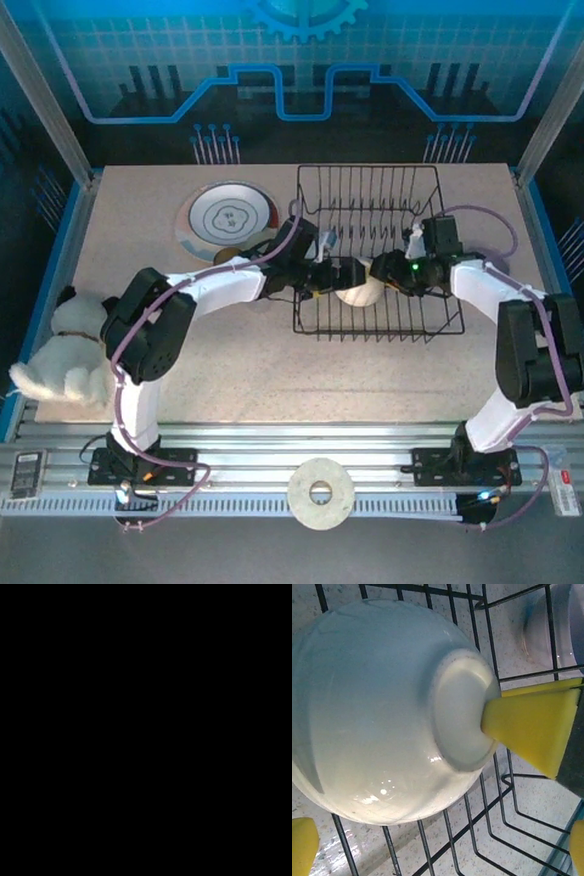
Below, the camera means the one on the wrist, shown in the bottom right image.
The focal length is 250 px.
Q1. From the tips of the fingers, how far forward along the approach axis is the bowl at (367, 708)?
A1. 1.2 cm

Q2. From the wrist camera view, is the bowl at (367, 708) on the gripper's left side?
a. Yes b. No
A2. a

